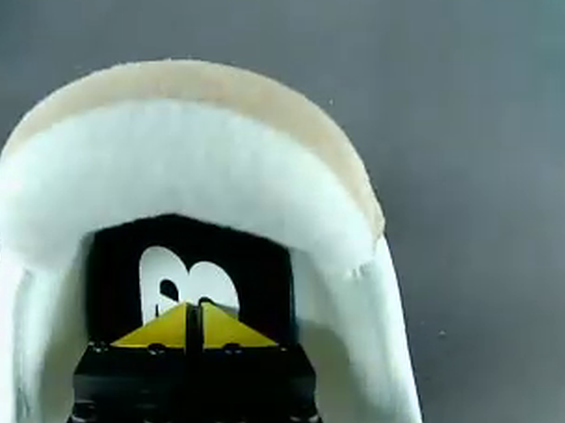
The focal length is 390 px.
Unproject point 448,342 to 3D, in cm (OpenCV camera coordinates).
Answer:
(8.0, 6.2, 16.6)

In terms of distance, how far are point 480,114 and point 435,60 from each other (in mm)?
35

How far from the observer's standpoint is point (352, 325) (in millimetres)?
74

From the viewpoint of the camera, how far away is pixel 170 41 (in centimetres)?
14.6

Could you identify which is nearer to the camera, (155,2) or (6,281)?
(6,281)

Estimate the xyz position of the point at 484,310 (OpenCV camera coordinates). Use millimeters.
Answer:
(101, 50, 171)

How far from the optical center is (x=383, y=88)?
165 millimetres

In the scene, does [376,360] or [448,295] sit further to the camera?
[448,295]

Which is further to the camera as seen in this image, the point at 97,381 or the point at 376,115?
the point at 376,115

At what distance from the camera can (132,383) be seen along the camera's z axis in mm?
67

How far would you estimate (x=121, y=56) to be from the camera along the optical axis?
0.14 metres

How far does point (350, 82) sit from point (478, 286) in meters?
0.11

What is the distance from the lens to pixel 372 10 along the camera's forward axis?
0.548 ft

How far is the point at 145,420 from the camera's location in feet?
0.21

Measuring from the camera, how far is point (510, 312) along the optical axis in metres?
0.17

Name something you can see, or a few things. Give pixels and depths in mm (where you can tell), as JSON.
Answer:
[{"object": "dark insole", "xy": [183, 269], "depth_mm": 108}, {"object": "fleecy collar", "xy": [183, 151]}]

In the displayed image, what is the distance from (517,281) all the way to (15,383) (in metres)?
0.21

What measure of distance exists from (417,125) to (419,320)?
8.5 centimetres
